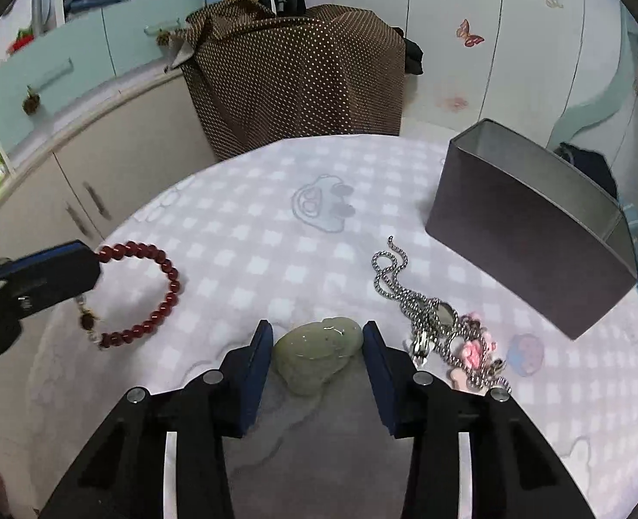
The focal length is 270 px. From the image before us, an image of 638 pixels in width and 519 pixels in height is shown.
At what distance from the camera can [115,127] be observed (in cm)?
44.7

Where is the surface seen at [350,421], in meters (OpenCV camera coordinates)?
(0.014, 0.071, 0.102)

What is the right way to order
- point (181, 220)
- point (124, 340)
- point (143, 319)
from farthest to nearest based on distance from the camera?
point (181, 220), point (143, 319), point (124, 340)

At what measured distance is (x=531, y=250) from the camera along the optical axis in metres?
0.115

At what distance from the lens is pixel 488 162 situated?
0.364 feet

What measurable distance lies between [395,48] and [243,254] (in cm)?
80.1

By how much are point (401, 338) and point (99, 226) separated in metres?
0.716

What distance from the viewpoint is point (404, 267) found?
0.155 metres

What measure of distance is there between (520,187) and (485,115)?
3.982 feet

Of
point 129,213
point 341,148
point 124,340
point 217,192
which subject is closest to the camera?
point 124,340

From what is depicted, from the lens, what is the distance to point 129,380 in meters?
0.109

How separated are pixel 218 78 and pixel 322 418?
77.0 cm

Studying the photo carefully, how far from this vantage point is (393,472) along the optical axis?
0.084 metres

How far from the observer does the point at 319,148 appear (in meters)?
0.250

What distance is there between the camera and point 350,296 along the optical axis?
5.66 inches

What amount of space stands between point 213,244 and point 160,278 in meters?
0.044

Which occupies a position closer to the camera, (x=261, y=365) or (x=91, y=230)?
(x=261, y=365)

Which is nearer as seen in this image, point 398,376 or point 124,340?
point 398,376

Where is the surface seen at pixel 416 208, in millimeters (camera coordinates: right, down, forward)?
(74, -38, 190)

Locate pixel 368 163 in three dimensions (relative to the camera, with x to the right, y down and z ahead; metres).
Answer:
(0.045, -0.087, 0.230)

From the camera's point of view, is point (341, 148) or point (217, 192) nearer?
point (217, 192)

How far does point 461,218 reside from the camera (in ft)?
0.473

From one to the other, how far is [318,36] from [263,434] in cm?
59.8
